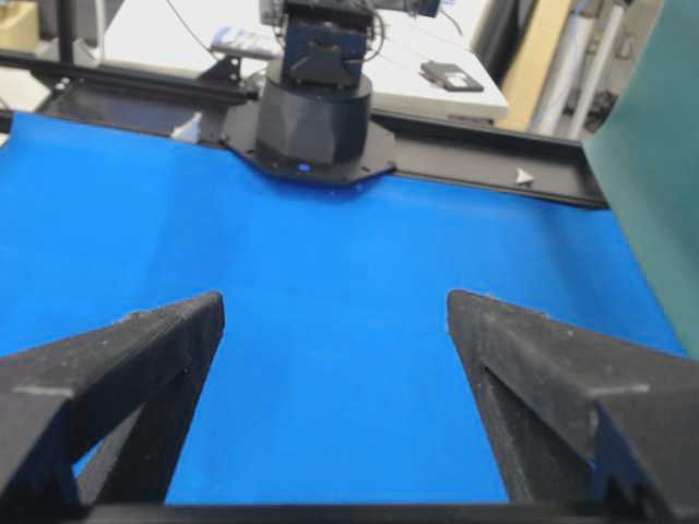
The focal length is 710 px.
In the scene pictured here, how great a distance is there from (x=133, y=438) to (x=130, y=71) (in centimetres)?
84.4

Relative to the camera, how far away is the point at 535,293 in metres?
0.670

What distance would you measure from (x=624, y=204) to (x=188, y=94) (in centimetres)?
53.2

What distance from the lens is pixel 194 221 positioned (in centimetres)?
67.1

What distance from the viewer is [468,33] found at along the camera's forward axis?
207.8 centimetres

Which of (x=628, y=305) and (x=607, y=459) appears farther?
(x=628, y=305)

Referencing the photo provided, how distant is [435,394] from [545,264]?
23.2 centimetres

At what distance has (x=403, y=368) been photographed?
0.563m

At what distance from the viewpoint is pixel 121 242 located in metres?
0.625

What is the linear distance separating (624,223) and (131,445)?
0.750m

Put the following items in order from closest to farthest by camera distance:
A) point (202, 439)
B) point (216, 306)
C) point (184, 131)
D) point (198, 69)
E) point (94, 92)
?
point (216, 306), point (202, 439), point (184, 131), point (94, 92), point (198, 69)

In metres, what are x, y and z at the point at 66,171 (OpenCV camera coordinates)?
(-0.273, -0.097, 0.697)

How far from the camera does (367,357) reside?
566 mm

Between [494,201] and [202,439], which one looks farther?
[494,201]

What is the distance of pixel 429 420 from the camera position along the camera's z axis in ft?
1.718

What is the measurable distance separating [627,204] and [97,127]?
58.8 cm

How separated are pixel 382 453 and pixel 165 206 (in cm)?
33.1

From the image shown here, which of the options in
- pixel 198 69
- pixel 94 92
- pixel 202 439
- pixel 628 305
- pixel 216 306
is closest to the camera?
pixel 216 306

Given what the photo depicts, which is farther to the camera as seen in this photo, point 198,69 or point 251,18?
point 251,18

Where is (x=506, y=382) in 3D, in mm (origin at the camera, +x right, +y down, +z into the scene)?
(28, 19, 122)

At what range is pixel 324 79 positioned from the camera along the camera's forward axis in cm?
75.0

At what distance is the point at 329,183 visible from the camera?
0.739 meters

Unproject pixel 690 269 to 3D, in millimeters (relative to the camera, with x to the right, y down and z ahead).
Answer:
(319, -1, 653)
